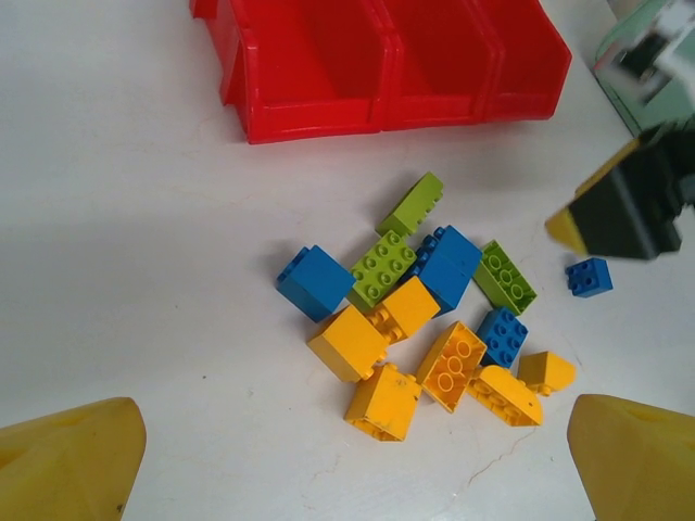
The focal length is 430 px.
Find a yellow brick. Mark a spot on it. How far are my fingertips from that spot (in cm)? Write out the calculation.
Where the fingertips would meet: pixel (355, 418), depth ≈ 9.4 cm
Yellow brick: pixel (382, 402), depth ≈ 27.2 cm
Ahead = object depth − fingertip depth = 27.2 − 9.4 = 17.8 cm
Right of the fingertips ≈ 2.1 cm
Down from the fingertips ≈ 5.6 cm
Straight-line distance = √(ahead² + right² + down²) = √(17.8² + 2.1² + 5.6²) = 18.8 cm
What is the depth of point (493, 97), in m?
0.417
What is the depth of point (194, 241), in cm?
29.1
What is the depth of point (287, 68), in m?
0.377
